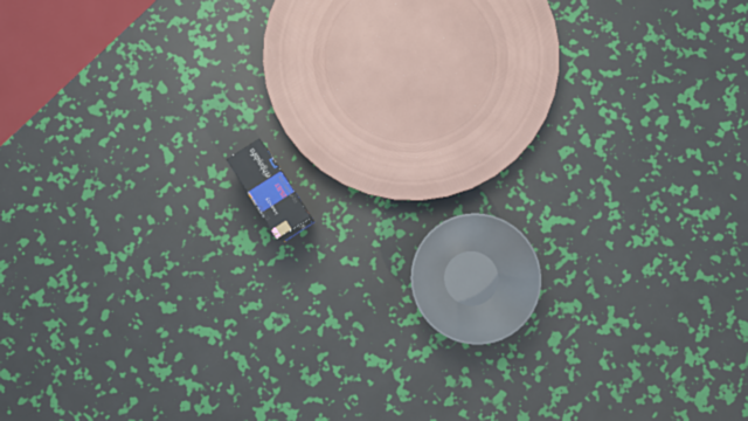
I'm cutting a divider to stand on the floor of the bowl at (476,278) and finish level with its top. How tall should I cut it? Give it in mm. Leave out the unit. 26
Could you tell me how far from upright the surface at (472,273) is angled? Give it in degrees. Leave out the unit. 90
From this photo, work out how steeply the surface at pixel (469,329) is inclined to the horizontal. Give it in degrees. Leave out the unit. 43
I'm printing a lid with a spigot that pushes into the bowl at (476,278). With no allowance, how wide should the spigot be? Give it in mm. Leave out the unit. 102
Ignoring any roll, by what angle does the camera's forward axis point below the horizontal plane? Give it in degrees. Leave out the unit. 84
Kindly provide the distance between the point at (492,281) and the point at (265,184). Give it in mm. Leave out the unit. 206
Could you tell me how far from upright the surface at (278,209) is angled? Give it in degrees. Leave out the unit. 90
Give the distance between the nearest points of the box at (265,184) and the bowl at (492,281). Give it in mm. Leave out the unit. 89
